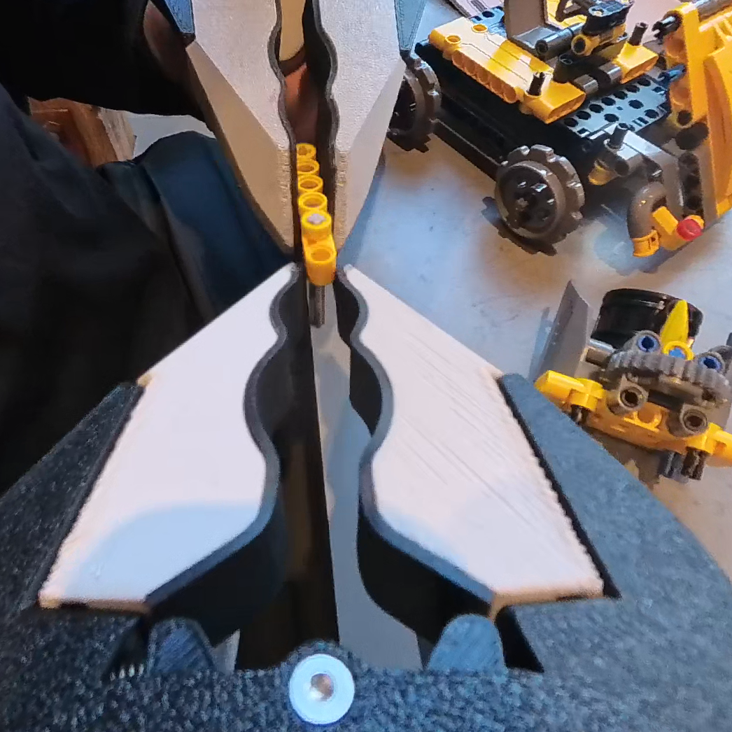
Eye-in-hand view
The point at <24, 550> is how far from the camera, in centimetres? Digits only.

6.7

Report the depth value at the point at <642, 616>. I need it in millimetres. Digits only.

66

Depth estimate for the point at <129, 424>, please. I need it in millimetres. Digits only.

85

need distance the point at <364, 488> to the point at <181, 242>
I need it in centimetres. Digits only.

29.8

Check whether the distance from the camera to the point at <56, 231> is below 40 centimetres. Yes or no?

Yes

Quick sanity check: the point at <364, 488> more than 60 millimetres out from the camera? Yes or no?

Yes

